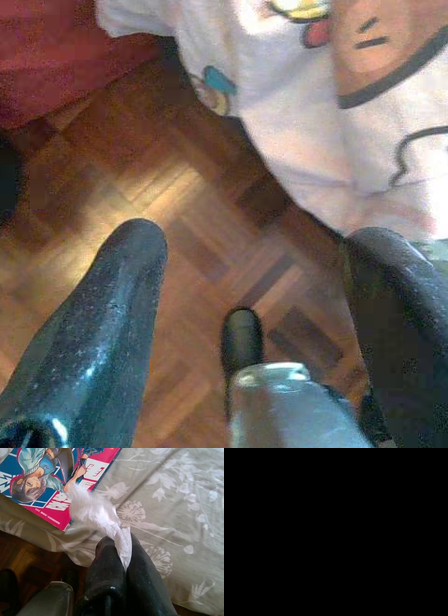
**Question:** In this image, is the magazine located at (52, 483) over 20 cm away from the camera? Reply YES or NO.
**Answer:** YES

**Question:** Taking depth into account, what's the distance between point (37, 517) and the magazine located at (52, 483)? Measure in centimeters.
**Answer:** around 6.7 cm

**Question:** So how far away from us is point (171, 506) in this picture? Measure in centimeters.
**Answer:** around 30.5 cm

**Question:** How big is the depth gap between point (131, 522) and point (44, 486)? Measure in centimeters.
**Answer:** around 4.0 cm

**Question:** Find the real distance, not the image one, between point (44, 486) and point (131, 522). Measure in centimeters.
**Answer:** around 17.5 cm

